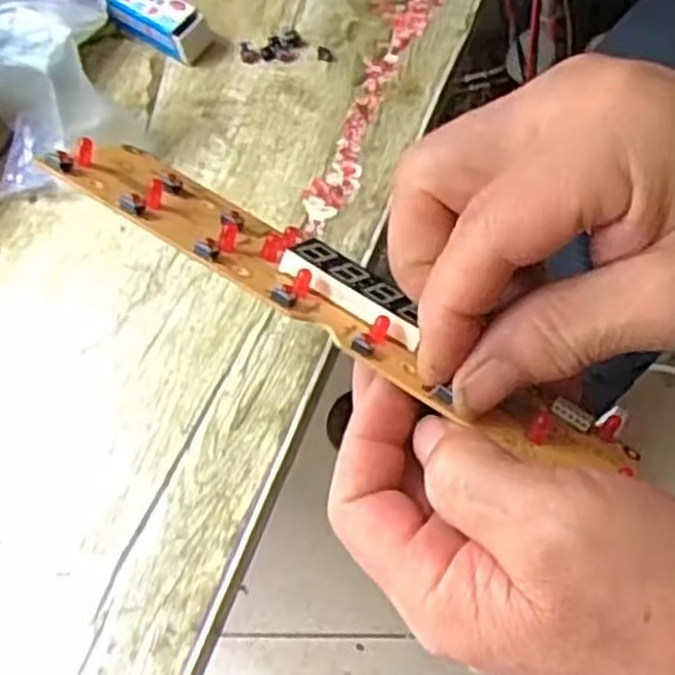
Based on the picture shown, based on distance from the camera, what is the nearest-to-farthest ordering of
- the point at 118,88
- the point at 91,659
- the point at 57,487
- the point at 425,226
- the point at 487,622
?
1. the point at 487,622
2. the point at 425,226
3. the point at 91,659
4. the point at 57,487
5. the point at 118,88

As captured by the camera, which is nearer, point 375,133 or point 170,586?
point 170,586

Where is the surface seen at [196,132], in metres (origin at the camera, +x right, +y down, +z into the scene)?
(-0.068, -0.099, 0.410)

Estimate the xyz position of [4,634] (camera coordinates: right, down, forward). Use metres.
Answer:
(-0.123, 0.110, 0.307)

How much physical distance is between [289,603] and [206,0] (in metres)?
0.541

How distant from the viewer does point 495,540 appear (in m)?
0.198

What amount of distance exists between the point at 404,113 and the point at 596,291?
22.0cm

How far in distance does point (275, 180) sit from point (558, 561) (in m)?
0.255

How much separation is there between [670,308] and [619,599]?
0.074m

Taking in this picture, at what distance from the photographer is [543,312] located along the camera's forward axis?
8.49 inches

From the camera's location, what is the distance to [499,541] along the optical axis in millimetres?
198

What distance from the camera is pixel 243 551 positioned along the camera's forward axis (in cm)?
31.5

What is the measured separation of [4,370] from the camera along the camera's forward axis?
0.361 metres

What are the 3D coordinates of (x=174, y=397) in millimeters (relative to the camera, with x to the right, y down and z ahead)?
(-67, 26, 345)

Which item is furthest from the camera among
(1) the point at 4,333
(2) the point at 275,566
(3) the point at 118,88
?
(2) the point at 275,566

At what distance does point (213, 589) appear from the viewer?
0.306 m

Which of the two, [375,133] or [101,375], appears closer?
[101,375]

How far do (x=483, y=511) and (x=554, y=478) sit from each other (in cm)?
2.0

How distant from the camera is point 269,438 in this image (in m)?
0.331

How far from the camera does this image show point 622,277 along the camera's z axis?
207 millimetres

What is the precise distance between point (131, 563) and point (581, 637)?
186mm

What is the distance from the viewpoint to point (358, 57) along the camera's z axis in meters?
0.426

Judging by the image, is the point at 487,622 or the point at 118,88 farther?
the point at 118,88
